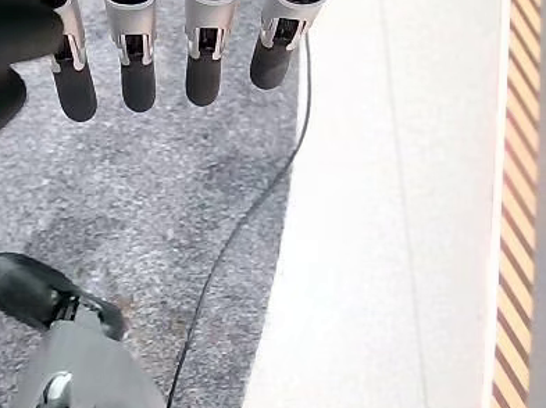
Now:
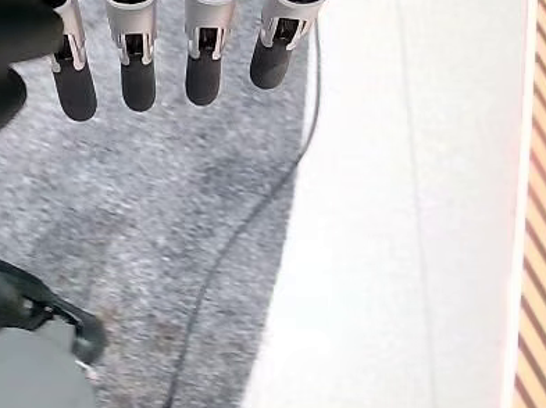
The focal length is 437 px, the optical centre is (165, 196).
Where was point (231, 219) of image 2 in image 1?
[233, 212]
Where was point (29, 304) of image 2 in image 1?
[55, 295]
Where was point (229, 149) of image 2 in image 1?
[230, 147]
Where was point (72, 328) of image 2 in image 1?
[96, 315]
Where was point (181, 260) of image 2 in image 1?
[189, 251]
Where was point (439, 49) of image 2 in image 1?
[420, 49]
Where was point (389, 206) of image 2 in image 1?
[377, 196]
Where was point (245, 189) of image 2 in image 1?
[245, 184]
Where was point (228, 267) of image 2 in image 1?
[232, 256]
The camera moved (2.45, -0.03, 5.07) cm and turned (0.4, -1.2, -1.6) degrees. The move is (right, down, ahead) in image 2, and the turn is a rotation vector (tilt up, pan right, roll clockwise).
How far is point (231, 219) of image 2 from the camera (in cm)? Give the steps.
Same point in image 1: (233, 212)
Lens distortion: small
With the camera's turn undone = (233, 212) rotated by (-0.4, 1.2, 1.6) degrees = (242, 217)
Parallax in x = 242 - 231 = 11 px
Pixels from centre = 242 - 165 = 77 px
Depth = (focal length × move right - pixels from centre × move ahead) / parallax = (437 × 2.45 - 77 × 5.07) / 11 = (1070.65 - 390.39) / 11 = 680.26 / 11 = 61.8 cm
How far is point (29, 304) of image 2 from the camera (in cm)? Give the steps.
Same point in image 1: (55, 295)
Lens distortion: small
With the camera's turn undone = (55, 295) rotated by (-0.4, 1.2, 1.6) degrees = (62, 295)
Parallax in x = 62 - 29 = 33 px
Pixels from centre = 62 - 165 = -103 px
Depth = (focal length × move right - pixels from centre × move ahead) / parallax = (437 × 2.45 - (-103) × 5.07) / 33 = (1070.65 - (-522.21)) / 33 = 1592.86 / 33 = 48.3 cm
